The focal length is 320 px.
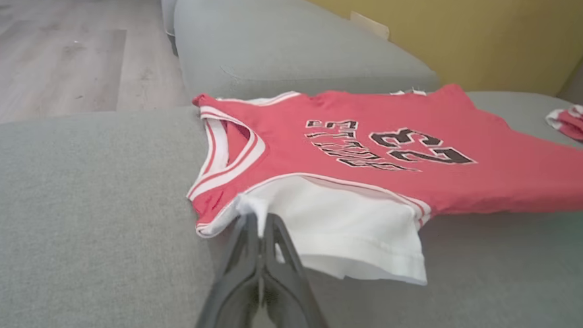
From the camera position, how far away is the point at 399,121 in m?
0.423

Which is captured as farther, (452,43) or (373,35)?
(373,35)

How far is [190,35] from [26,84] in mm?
833

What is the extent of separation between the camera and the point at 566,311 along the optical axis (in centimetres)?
24.2

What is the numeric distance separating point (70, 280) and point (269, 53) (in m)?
0.632

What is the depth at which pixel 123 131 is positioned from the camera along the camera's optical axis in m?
0.361

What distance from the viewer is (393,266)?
0.153m

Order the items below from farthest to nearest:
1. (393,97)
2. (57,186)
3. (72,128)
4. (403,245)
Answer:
(393,97), (72,128), (57,186), (403,245)

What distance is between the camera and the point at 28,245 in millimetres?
212

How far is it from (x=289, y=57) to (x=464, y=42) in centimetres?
43.3

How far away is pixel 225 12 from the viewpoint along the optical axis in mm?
1023

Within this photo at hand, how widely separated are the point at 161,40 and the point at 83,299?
207.6cm

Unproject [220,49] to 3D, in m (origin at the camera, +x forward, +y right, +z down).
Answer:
(0.772, -0.168, -0.268)

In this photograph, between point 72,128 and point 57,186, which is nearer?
point 57,186

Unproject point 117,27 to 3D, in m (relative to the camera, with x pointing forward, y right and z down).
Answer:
(2.127, -1.166, -0.921)

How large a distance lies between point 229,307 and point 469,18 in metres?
0.936

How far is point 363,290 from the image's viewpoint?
22.4 centimetres

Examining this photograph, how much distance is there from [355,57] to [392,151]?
1.632 feet

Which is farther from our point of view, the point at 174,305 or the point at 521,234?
the point at 521,234

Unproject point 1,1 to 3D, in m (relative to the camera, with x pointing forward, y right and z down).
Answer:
(2.485, -2.400, -1.367)

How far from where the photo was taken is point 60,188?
267 millimetres

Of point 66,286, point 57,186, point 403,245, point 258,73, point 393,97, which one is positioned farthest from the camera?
point 258,73

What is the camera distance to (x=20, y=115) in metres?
1.055
